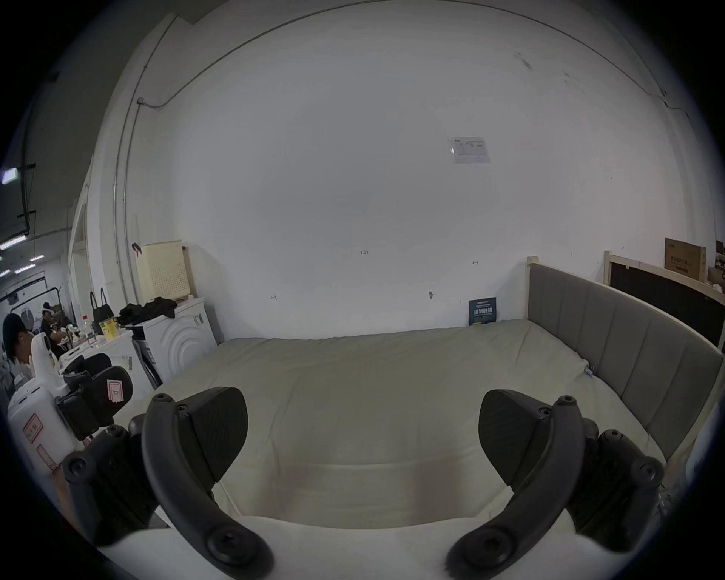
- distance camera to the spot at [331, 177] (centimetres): 108.9
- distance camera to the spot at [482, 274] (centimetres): 108.5
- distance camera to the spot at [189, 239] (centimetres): 135.5
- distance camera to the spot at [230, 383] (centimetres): 81.9
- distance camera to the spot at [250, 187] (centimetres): 117.5
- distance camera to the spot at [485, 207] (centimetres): 99.3
